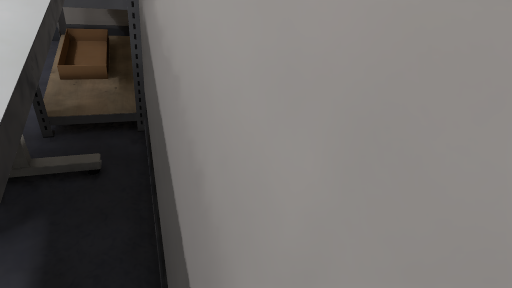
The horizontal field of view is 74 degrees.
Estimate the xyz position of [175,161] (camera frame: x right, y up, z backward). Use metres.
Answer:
(-0.097, -0.021, -0.415)

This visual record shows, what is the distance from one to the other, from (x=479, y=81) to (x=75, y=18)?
7.708ft

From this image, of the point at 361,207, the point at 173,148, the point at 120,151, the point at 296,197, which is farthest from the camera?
the point at 120,151

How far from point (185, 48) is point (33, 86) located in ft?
0.783

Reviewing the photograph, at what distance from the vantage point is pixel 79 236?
1.063 m

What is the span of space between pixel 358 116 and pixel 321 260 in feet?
0.124

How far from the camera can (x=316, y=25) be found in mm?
76

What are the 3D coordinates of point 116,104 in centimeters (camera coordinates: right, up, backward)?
(-59.3, 16.8, -145.8)

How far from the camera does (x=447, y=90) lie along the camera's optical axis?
45 mm

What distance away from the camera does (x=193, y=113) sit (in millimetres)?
252

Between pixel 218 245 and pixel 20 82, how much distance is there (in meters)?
0.290

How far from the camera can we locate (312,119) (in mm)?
81

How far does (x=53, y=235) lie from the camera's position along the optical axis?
1053 mm

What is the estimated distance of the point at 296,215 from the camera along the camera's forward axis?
9.4 cm

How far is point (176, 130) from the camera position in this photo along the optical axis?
1.232 ft

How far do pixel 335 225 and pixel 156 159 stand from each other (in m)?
0.904

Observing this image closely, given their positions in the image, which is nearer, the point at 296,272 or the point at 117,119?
the point at 296,272

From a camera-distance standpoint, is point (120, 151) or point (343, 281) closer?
point (343, 281)

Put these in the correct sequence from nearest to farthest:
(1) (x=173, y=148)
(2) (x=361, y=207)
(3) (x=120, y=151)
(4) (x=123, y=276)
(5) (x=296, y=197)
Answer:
(2) (x=361, y=207), (5) (x=296, y=197), (1) (x=173, y=148), (4) (x=123, y=276), (3) (x=120, y=151)

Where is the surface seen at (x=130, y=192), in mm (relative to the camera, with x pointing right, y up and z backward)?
(-449, -174, -1227)

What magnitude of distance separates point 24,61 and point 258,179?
0.371m

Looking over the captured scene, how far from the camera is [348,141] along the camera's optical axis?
0.222 feet

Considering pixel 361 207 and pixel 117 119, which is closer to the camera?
pixel 361 207
